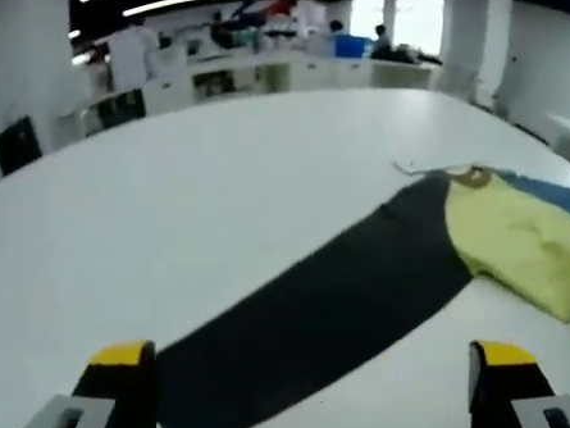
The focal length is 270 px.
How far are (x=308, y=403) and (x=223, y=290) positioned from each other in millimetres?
125

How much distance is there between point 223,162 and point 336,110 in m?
0.364

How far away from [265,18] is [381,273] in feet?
19.748

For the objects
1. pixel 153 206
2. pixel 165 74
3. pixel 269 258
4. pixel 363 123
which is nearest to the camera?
pixel 269 258

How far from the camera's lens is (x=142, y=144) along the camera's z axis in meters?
0.563

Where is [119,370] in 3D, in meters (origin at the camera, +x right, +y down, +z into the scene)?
(-0.059, 0.052, 0.069)

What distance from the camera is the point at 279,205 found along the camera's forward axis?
337mm

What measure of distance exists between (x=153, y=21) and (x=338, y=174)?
20.140 feet

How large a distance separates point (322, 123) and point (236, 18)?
18.397 ft

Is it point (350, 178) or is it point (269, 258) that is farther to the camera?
point (350, 178)

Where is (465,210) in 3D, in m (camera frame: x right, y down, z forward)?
(0.239, -0.008, 0.305)

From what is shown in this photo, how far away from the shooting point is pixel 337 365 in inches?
6.92

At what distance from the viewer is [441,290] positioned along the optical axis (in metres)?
0.220

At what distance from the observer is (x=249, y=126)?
0.580 m

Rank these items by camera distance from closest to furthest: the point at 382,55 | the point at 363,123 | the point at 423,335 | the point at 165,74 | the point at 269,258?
the point at 423,335
the point at 269,258
the point at 363,123
the point at 165,74
the point at 382,55

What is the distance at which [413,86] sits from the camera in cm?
232.1

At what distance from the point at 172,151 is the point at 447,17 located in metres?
4.672

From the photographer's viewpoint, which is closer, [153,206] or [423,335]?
[423,335]

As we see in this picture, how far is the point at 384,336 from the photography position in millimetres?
192

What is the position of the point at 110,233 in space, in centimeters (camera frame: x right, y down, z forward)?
(-23.7, 2.3, 31.3)

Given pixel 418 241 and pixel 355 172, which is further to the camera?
pixel 355 172

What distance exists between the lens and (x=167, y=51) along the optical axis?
5.241ft

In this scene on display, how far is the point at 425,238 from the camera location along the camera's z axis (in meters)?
0.276
